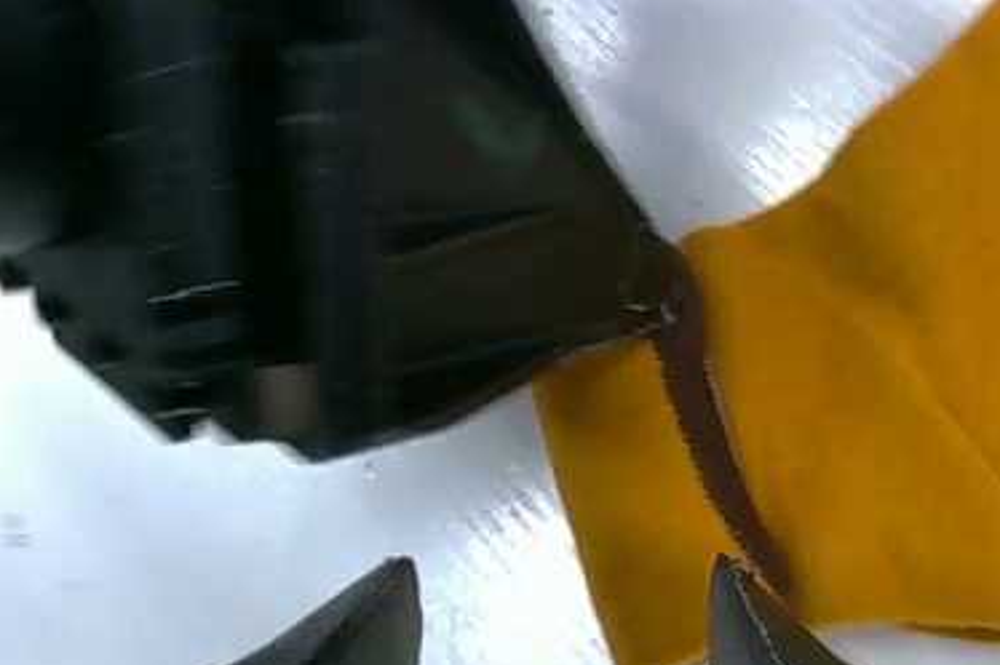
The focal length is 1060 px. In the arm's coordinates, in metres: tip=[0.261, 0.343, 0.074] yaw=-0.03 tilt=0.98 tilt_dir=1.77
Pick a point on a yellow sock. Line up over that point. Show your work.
Yellow sock: pixel (993, 345)
Spot straight below the gripper: (669, 575)
Offset right in the image ≈ 0.061 m
Offset up in the image ≈ 0.042 m
Image right, in the arm's axes = (cos(yaw), sin(yaw)) = (cos(-0.03), sin(-0.03)) = (1.000, -0.030)
Image up, in the arm's axes = (-sin(yaw), cos(yaw)) = (0.030, 1.000)
Move = offset right × image right + offset up × image up = 0.061 × (1.000, -0.030) + 0.042 × (0.030, 1.000) = (0.062, 0.040) m
Goal = tip + move = (0.261, 0.343) + (0.062, 0.040) = (0.323, 0.383) m
Distance to move = √(0.062² + 0.040²) = 0.074 m
Lined up already (within 0.02 m)? 0.074 ≥ 0.02, so no
